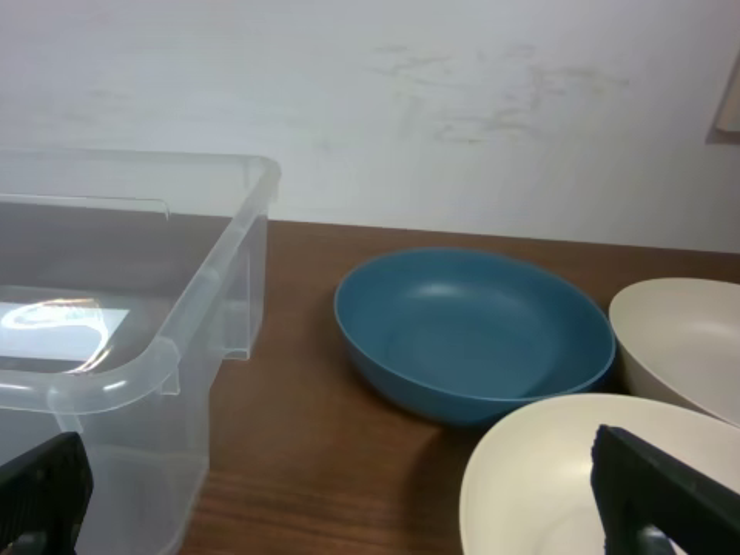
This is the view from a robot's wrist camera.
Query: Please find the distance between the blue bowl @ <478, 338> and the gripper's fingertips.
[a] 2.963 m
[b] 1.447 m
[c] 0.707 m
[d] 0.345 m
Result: d
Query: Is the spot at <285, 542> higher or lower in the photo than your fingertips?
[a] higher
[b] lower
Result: b
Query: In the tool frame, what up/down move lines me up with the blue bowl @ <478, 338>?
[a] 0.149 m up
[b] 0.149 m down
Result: b
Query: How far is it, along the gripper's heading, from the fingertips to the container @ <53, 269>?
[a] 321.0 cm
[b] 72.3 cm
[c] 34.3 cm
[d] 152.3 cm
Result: c
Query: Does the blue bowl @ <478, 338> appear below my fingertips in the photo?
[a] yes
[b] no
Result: b
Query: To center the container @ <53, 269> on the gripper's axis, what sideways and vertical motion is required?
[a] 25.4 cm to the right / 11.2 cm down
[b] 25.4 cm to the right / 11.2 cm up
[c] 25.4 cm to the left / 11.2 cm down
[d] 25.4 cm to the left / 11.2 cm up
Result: c
